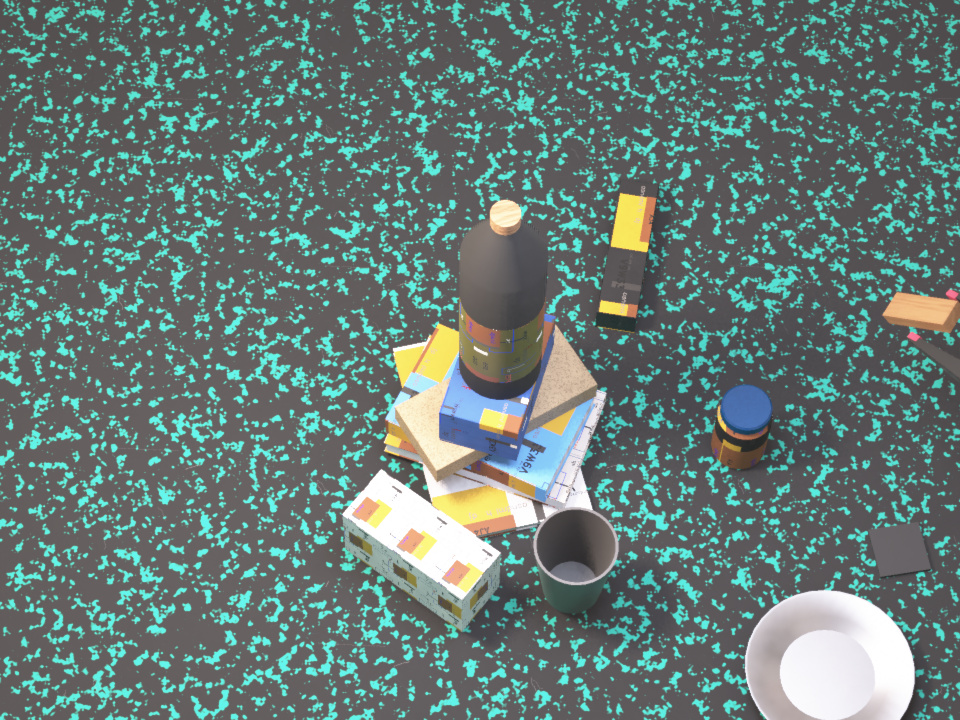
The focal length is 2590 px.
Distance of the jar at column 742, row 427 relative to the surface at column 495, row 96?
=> ~0.57 metres
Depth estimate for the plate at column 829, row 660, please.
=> ~2.78 metres
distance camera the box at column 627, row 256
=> ~2.97 metres
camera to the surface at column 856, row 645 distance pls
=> ~2.79 metres
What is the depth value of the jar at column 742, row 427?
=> ~2.80 metres
